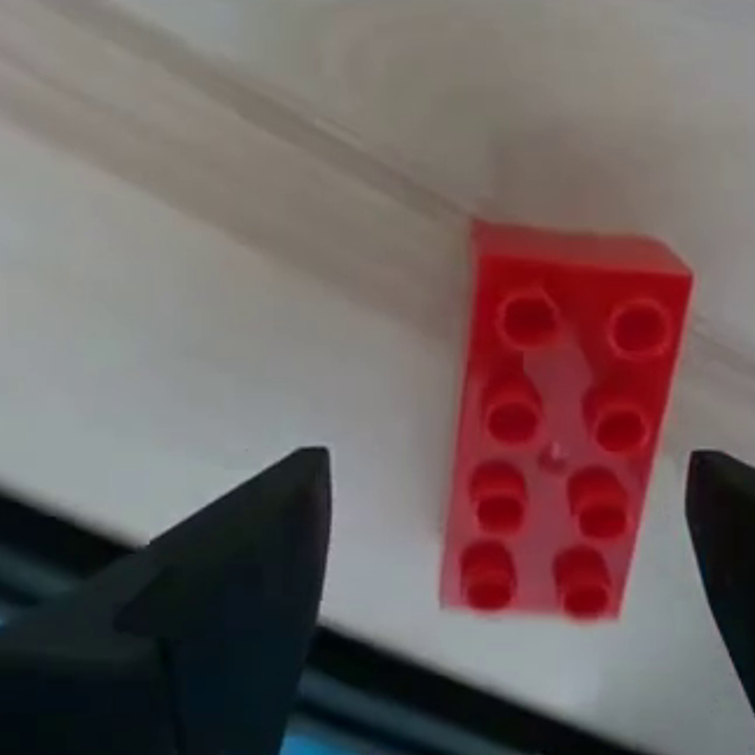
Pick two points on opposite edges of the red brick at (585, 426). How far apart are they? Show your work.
Actual size ≈ 3.0 cm
Edges: (459, 415), (659, 433)
Size in the image = √((659 − 459)² + (433 − 415)²) = 201 px
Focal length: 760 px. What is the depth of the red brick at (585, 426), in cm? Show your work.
Depth = focal length × actual size ÷ size in the image = 760 × 3.0 ÷ 201 = 11.3 cm
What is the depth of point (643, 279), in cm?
10.9
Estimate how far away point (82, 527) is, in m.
0.15
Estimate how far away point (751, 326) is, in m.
0.13
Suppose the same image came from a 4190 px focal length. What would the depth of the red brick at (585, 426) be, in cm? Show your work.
Depth = focal length × actual size ÷ size in the image = 4190 × 3.0 ÷ 201 = 62.5 cm
